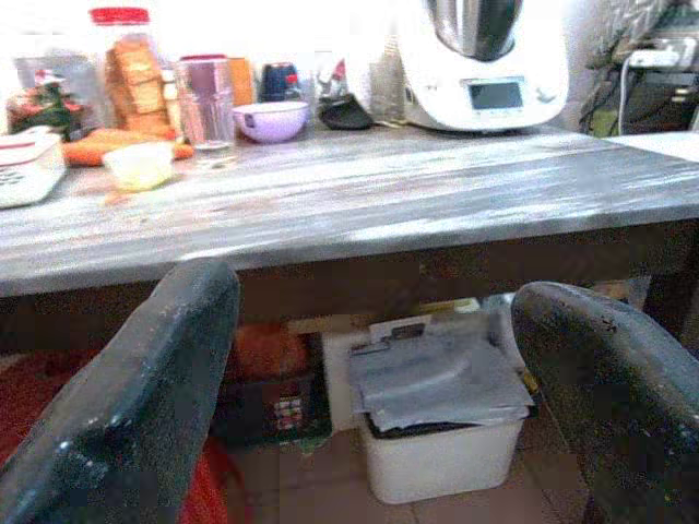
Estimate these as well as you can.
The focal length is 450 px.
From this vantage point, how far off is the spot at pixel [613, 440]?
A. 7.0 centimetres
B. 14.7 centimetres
A. 7.0 centimetres
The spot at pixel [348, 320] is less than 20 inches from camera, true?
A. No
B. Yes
A. No
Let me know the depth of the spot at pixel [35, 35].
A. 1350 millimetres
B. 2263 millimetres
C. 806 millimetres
C. 806 millimetres
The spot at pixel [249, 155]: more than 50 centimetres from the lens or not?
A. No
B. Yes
B. Yes
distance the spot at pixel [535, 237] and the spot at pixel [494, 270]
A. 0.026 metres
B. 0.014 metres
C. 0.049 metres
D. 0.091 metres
C. 0.049 metres
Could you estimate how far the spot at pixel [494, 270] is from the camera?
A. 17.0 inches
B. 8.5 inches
A. 17.0 inches
